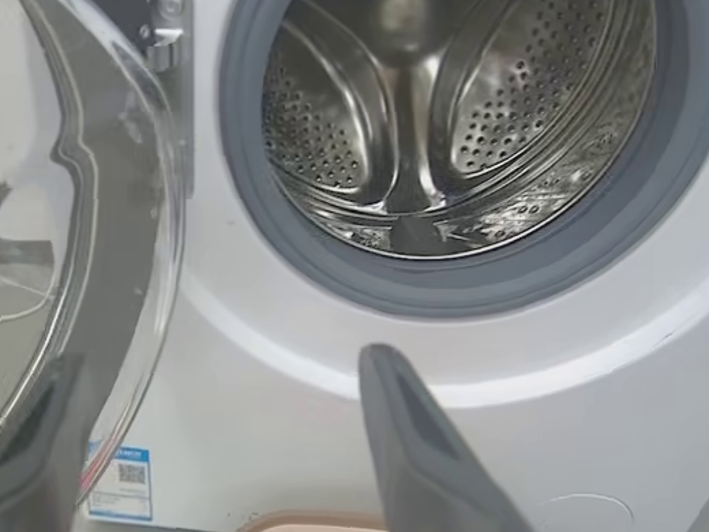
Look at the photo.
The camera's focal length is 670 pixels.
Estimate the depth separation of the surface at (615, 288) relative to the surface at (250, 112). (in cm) 8.0
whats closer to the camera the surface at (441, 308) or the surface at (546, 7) surface at (441, 308)
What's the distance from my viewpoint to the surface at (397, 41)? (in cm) 82.3
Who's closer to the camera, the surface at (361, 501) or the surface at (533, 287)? surface at (533, 287)
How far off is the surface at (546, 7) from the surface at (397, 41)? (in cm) 16.7
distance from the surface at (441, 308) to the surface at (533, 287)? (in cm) 7.3
